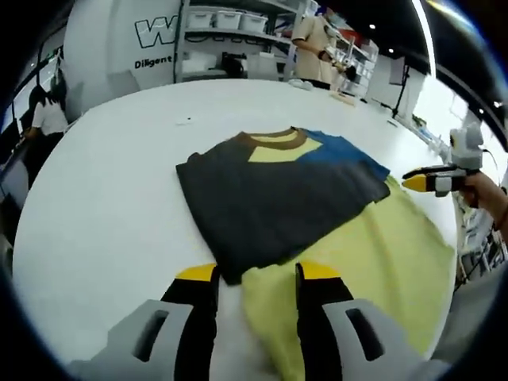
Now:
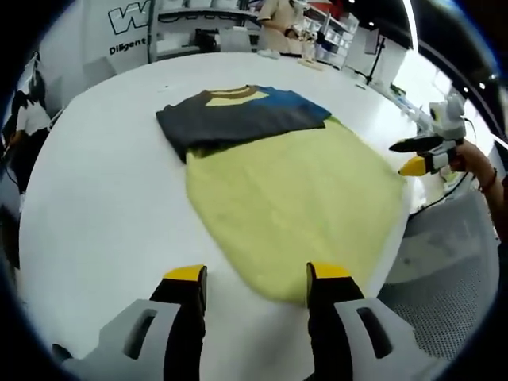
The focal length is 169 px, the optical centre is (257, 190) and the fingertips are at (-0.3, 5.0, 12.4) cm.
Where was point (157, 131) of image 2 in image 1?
[177, 195]
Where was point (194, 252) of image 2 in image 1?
out of view
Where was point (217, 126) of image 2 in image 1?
[266, 199]
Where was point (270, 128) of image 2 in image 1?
[342, 204]
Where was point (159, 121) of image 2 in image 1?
[181, 179]
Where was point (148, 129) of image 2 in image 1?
[164, 189]
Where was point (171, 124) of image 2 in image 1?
[198, 187]
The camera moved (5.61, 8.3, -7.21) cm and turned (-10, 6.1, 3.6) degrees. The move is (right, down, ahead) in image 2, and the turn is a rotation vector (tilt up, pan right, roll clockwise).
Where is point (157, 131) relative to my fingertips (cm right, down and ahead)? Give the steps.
In image 1: (177, 195)
Lens distortion: too large to triangulate
Estimated depth ≈ 22.6 cm
Right of the camera ≈ -16.2 cm
Down from the camera ≈ -9.5 cm
From the fingertips = (right, down, depth) − fingertips = (-16.2, -9.5, 22.6) − (-0.3, 5.0, 12.4) = (-15.9, -14.5, 10.2) cm
Would closing now pinch that exact spot? no
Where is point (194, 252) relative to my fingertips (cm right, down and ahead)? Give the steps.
In image 1: out of view, so can't triangulate
Estimated depth ≈ 13.6 cm
Right of the camera ≈ -5.6 cm
Down from the camera ≈ 5.6 cm
From the fingertips = (right, down, depth) − fingertips = (-5.6, 5.6, 13.6) − (-0.3, 5.0, 12.4) = (-5.3, 0.6, 1.2) cm
Would closing now pinch that exact spot? no
